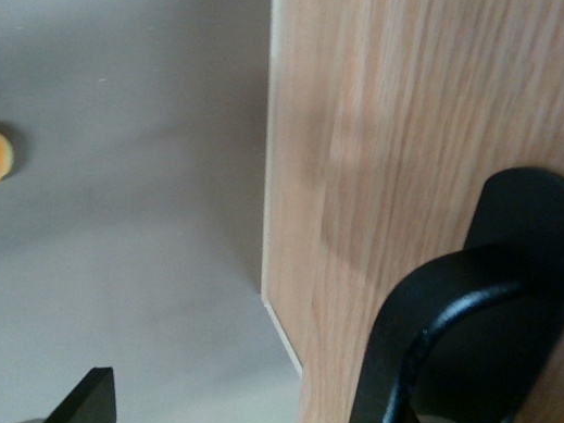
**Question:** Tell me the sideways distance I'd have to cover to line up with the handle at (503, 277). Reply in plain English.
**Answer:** The left-right offset of the handle at (503, 277) with respect to the end effector is 7.0 centimetres to the right.

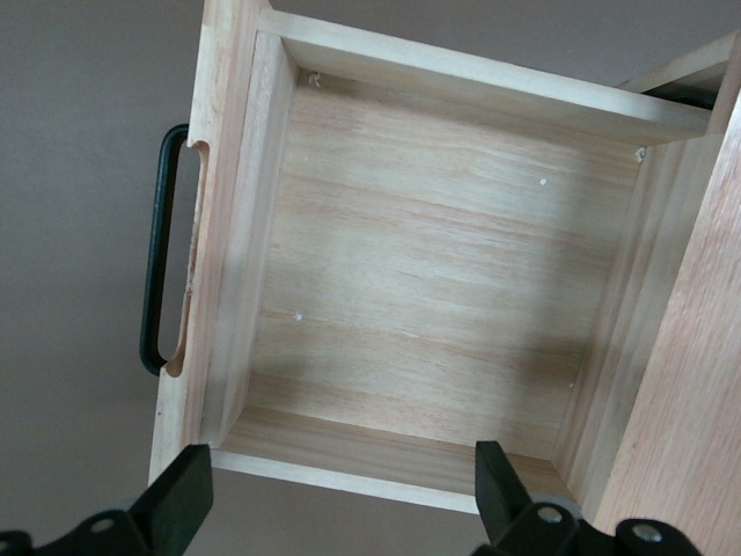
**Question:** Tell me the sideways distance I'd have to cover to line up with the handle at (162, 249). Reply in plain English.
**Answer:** The left-right offset of the handle at (162, 249) with respect to the end effector is 12.5 centimetres to the left.

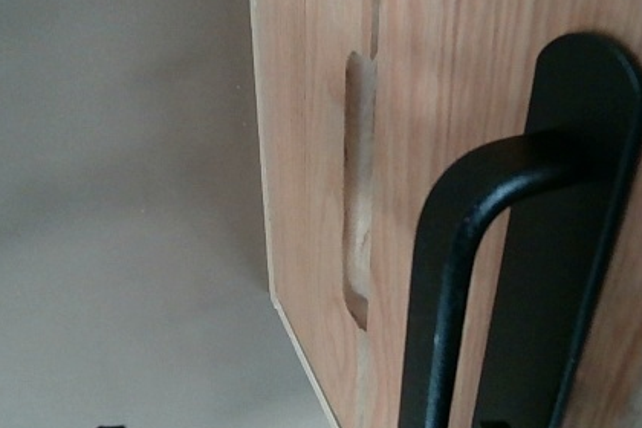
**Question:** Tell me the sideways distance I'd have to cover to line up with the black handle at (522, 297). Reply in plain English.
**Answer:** The left-right offset of the black handle at (522, 297) with respect to the end effector is 5.4 centimetres to the right.

